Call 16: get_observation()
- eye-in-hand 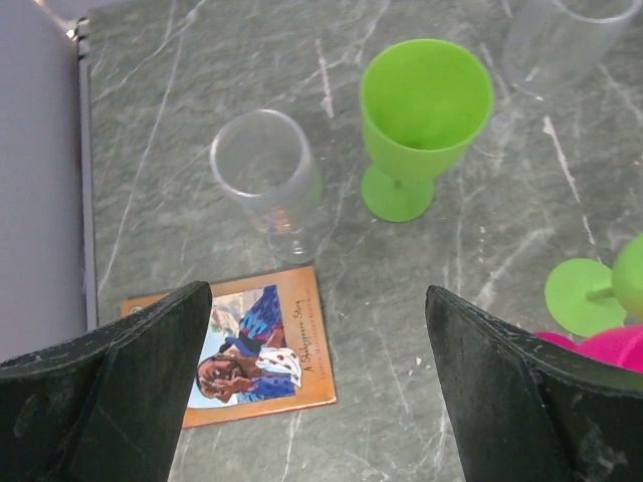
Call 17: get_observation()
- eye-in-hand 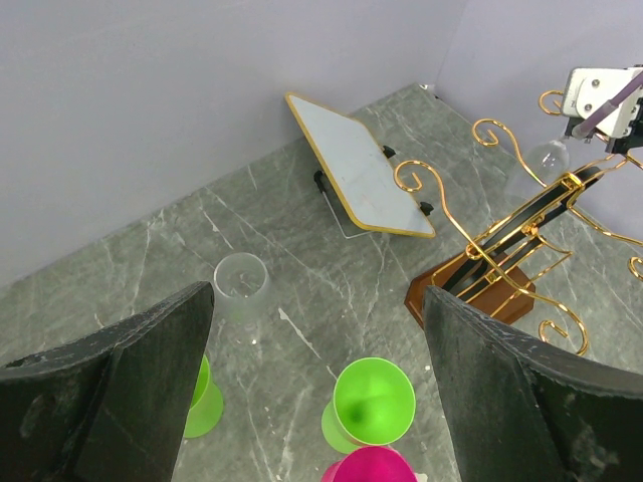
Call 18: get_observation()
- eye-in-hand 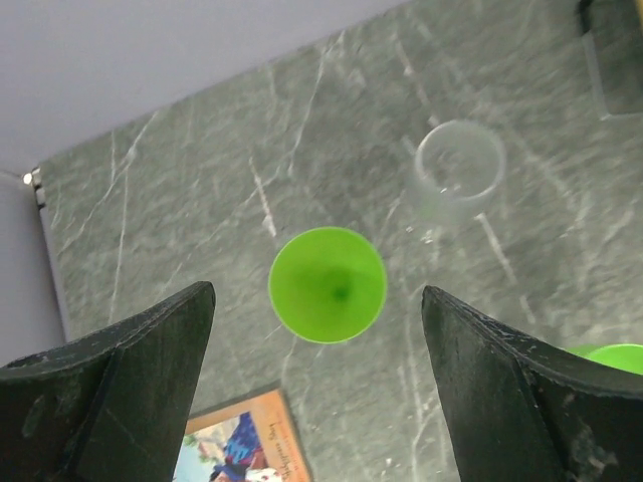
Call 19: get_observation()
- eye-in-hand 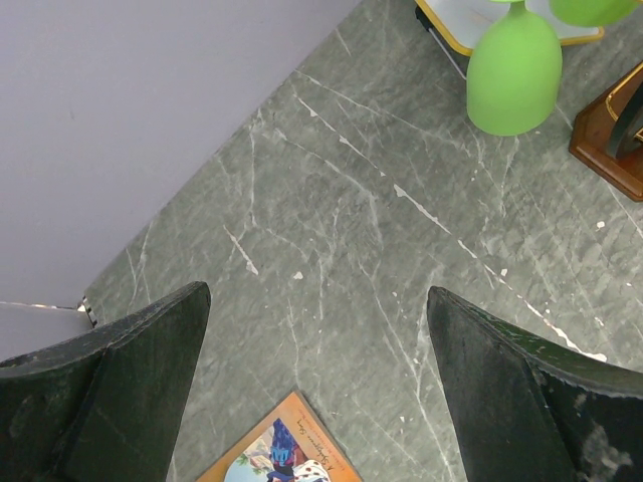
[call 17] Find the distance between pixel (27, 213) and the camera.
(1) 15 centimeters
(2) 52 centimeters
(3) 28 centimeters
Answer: 2
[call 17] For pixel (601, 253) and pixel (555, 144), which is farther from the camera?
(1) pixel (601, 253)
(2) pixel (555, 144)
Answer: 1
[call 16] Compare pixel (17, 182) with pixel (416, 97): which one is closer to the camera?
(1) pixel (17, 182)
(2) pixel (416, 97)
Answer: 2
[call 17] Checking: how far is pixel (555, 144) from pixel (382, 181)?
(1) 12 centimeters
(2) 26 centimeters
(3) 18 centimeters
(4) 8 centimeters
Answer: 2
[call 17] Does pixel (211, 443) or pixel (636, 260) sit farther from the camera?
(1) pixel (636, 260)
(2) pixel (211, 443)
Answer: 1
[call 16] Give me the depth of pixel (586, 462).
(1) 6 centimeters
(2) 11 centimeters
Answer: 1
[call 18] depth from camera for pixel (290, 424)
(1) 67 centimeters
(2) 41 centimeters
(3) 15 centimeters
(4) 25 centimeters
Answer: 2
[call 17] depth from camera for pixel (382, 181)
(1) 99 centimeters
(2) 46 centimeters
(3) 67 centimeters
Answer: 3
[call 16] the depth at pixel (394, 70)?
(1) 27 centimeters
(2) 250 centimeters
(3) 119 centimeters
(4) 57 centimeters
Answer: 1
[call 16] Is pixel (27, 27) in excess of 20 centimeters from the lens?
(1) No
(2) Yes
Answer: 2
